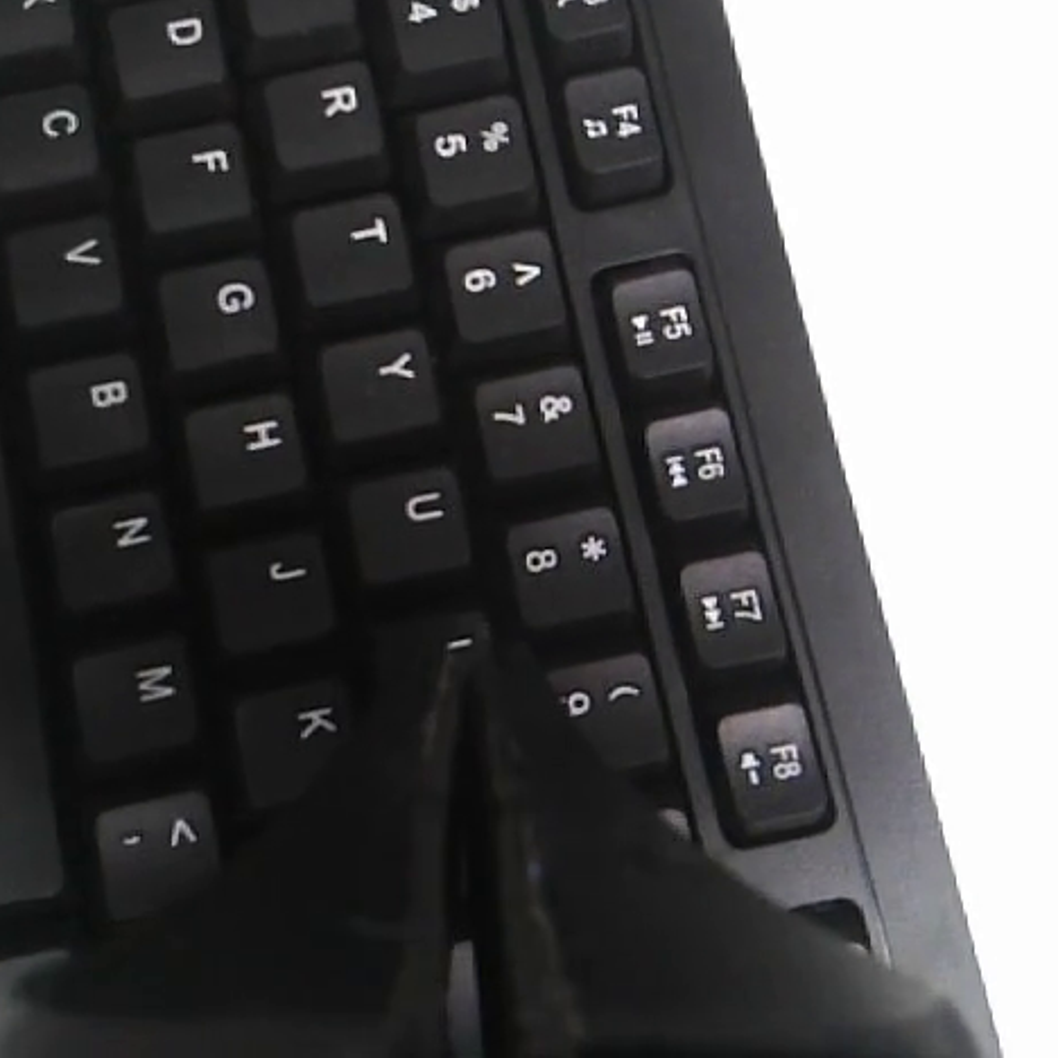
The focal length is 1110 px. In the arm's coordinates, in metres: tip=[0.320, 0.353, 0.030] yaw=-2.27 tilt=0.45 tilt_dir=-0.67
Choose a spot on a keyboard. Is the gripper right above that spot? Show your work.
Keyboard: at (236, 344)
Spot straight below the gripper: (462, 748)
Gap right in the image ≈ -0.032 m
Gap up in the image ≈ 0.052 m
Image right, in the arm's axes = (cos(yaw), sin(yaw)) = (cos(-2.27), sin(-2.27)) = (-0.644, -0.765)
Image up, in the arm's axes = (-sin(yaw), cos(yaw)) = (0.765, -0.644)
Move = gap right × image right + gap up × image up = -0.032 × (-0.644, -0.765) + 0.052 × (0.765, -0.644) = (0.060, -0.009) m
New position = tip + move = (0.320, 0.353) + (0.060, -0.009) = (0.380, 0.344) m
Length of the move = √(0.060² + (-0.009)²) = 0.061 m
Lined up (within 0.02 m)? 0.061 ≥ 0.02, so no
